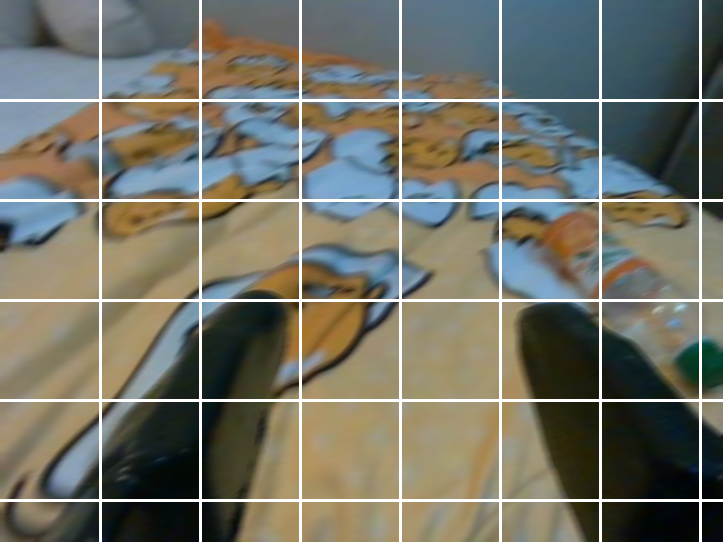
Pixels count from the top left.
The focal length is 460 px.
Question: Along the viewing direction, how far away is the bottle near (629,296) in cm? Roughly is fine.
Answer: 34 centimetres.

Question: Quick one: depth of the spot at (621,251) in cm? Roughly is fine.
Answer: 36 centimetres.

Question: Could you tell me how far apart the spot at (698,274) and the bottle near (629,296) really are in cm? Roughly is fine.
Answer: 14 centimetres.

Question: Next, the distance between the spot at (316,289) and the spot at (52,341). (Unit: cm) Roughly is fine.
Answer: 17 centimetres.

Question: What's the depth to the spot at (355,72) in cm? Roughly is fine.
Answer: 106 centimetres.

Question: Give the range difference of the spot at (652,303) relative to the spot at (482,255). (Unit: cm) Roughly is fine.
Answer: -7 centimetres.

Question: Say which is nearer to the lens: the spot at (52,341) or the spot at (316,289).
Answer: The spot at (52,341).

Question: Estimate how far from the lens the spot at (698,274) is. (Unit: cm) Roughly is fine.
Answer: 42 centimetres.

